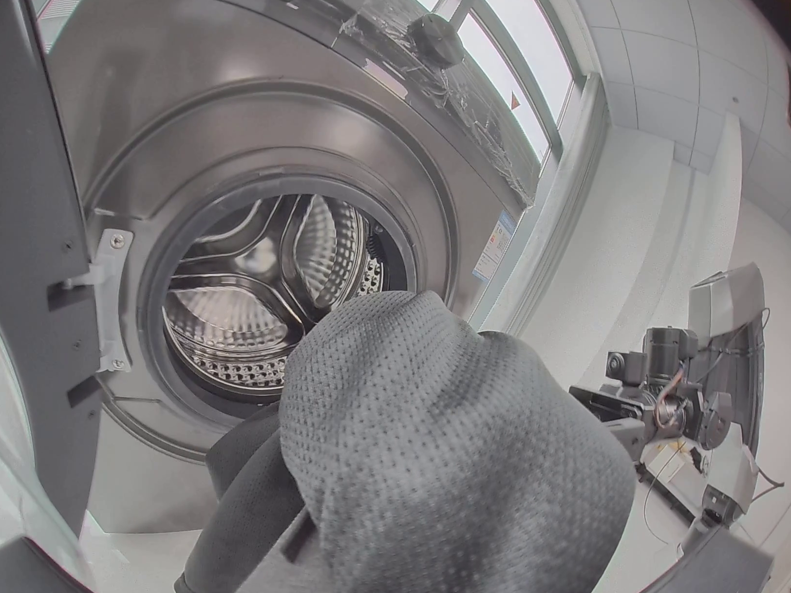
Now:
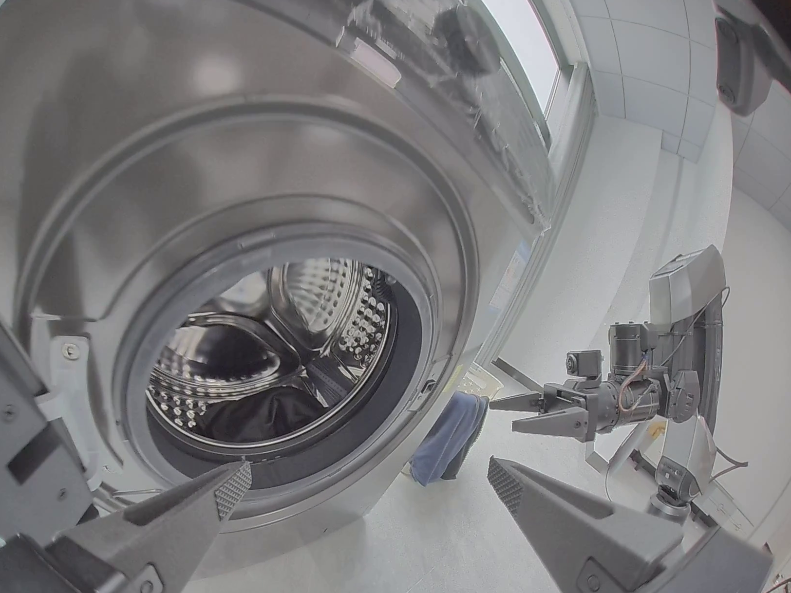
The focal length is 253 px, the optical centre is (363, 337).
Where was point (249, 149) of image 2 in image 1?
[270, 113]
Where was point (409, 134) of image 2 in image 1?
[388, 109]
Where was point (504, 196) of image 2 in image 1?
[480, 168]
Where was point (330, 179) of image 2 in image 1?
[327, 139]
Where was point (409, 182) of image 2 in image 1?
[389, 146]
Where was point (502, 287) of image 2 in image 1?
[488, 256]
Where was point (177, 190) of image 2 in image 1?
[219, 134]
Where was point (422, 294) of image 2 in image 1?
[405, 243]
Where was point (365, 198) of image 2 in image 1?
[354, 155]
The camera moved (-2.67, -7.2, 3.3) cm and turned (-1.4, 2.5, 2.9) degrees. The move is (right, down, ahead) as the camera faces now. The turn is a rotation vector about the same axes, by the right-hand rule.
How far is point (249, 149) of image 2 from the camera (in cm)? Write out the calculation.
Match in image 1: (270, 113)
Lens distortion: too large to triangulate
Depth by eye ≈ 10.2 cm
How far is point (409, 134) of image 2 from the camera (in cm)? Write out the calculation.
Match in image 1: (388, 109)
Lens distortion: too large to triangulate
Depth by eye ≈ 13.6 cm
